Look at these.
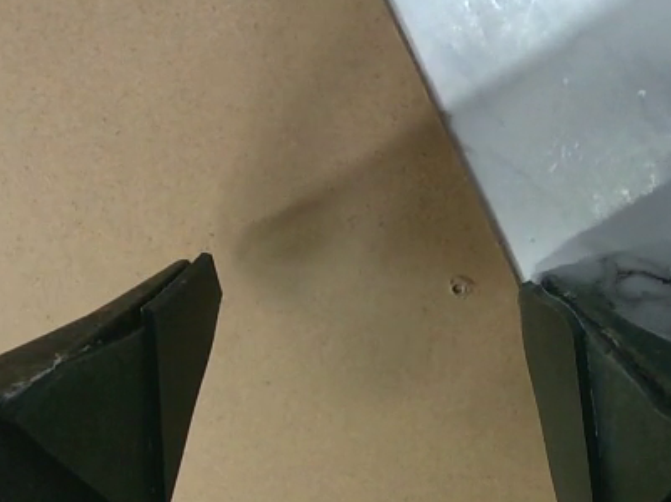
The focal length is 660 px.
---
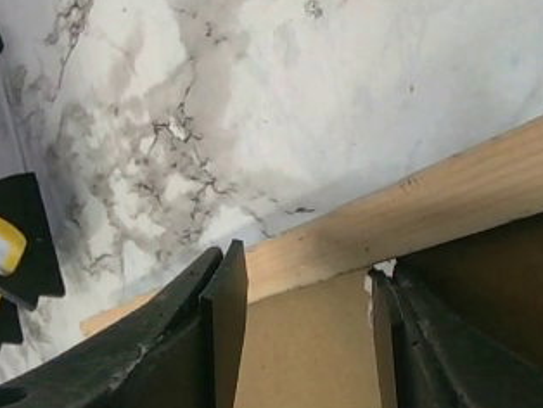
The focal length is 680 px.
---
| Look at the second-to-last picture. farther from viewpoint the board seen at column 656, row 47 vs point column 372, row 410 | point column 372, row 410 |
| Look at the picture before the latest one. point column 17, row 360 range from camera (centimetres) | 9.8 |
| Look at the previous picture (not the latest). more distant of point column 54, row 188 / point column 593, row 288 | point column 54, row 188 |
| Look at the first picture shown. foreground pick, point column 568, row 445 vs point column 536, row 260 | point column 568, row 445 |
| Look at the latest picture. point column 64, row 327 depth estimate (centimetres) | 42.7 |
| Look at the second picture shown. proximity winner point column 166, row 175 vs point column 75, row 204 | point column 166, row 175 |
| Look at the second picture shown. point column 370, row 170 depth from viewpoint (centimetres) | 16.6 |
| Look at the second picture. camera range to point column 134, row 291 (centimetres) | 31.9 |
